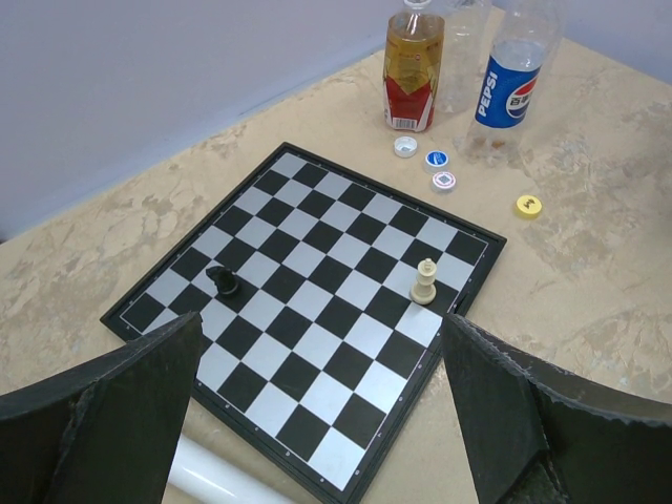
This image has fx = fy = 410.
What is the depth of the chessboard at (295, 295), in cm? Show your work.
True size ~ 31.6 cm
Edges: (224, 422), (363, 176)
Apparent size = sqrt((363 - 224)**2 + (422 - 176)**2) = 283 px
Distance from the camera = focal length * true size / apparent size = 410 * 31.6 / 283 = 45.8 cm
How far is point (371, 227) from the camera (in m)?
0.468
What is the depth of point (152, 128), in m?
0.585
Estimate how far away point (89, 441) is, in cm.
8.2
